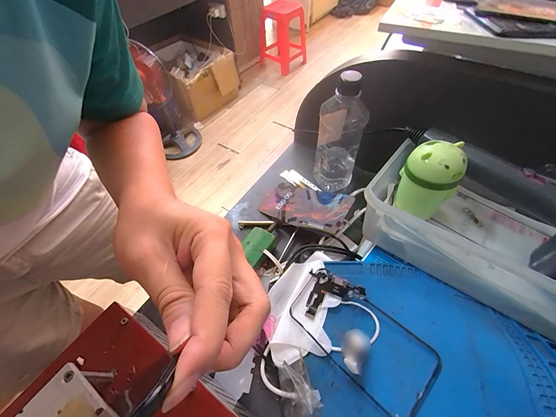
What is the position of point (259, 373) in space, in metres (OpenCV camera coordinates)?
(-0.022, 0.197, 0.297)

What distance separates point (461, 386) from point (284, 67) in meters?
2.516

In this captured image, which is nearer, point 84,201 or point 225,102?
point 84,201

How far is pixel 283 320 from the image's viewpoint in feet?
0.994

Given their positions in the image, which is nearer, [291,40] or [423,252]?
[423,252]

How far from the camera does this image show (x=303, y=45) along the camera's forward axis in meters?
2.346

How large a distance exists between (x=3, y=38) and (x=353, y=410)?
16.45 inches

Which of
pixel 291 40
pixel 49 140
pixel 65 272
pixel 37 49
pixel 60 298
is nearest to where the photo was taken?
pixel 37 49

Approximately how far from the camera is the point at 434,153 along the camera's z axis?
0.245 metres

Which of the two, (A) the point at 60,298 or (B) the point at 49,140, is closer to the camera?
(B) the point at 49,140

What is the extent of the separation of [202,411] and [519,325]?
0.313 m

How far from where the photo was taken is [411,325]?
10.04 inches

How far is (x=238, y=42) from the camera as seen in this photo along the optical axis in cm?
204.7

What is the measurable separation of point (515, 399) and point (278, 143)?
5.583 ft

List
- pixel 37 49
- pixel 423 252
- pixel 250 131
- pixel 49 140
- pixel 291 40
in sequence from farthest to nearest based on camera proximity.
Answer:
1. pixel 291 40
2. pixel 250 131
3. pixel 423 252
4. pixel 49 140
5. pixel 37 49

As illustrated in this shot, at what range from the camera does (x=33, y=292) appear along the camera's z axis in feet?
1.439

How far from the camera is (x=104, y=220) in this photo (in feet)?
1.610

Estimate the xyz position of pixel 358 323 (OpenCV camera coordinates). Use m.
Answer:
(0.091, 0.130, 0.281)

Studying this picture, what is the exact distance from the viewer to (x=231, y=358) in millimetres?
142

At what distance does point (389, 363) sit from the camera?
0.818ft

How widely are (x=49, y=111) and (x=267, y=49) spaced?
2496mm

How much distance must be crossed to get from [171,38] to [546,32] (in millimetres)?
2430

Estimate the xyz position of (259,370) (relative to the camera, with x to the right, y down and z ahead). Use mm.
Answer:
(-23, 194, 298)
